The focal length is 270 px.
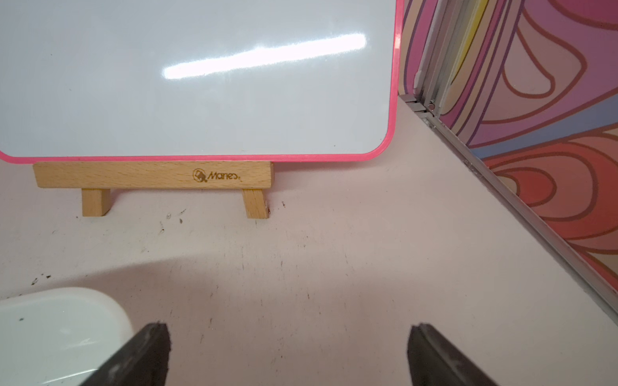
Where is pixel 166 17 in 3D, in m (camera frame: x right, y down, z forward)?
(-0.109, -0.125, 0.196)

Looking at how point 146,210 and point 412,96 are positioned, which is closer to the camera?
point 146,210

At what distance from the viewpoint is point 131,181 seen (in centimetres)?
20.3

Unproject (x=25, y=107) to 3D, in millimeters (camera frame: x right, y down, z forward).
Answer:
(-234, -65, 204)

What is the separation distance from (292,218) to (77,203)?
0.209 metres

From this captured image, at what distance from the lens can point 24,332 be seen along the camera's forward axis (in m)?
0.134

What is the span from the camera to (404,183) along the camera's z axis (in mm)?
286

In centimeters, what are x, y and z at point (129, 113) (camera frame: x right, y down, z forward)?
(-14.8, -6.1, 20.9)

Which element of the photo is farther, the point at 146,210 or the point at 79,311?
the point at 146,210

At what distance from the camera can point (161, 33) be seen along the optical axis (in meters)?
0.198

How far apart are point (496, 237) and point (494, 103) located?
0.556ft

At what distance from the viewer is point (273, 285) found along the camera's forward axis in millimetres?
201

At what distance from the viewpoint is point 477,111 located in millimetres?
354

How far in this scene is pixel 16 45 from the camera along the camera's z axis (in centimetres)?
19.4

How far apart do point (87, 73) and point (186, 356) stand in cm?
21.4

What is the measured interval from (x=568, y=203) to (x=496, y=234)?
0.285ft

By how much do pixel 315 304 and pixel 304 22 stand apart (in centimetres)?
19.7

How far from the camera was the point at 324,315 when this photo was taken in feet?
0.617

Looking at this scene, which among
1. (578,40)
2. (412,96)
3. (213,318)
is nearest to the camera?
(213,318)

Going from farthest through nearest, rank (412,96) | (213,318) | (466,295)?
1. (412,96)
2. (466,295)
3. (213,318)

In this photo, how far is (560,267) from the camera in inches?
9.08

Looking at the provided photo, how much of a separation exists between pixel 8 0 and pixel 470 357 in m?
0.406

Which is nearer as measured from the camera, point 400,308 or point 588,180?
point 400,308
